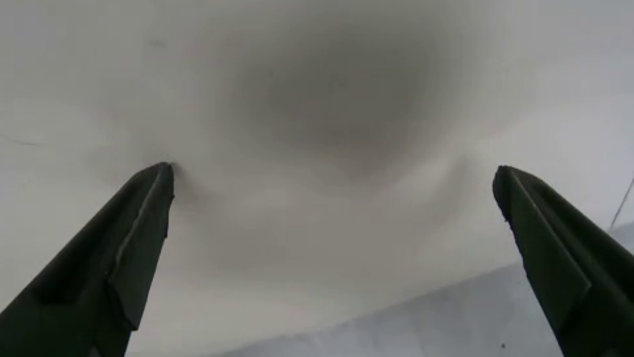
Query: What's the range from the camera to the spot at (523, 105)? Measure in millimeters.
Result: 174 mm.
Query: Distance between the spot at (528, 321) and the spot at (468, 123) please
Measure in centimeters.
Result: 55.4 cm.
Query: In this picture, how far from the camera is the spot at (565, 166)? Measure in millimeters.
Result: 243 mm.
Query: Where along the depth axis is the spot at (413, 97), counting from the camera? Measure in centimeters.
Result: 15.2 cm.
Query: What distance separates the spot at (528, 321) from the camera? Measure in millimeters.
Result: 620 mm.
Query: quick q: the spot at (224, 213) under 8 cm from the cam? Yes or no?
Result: No.
